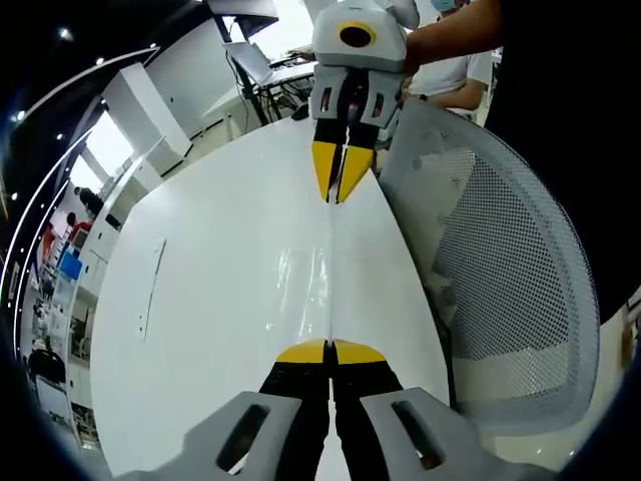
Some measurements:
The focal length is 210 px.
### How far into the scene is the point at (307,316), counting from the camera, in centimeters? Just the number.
27.4

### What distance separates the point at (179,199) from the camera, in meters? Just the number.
0.599

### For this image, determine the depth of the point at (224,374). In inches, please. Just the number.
9.9

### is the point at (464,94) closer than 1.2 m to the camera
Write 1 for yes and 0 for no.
1

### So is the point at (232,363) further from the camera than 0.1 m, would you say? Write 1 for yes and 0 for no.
1

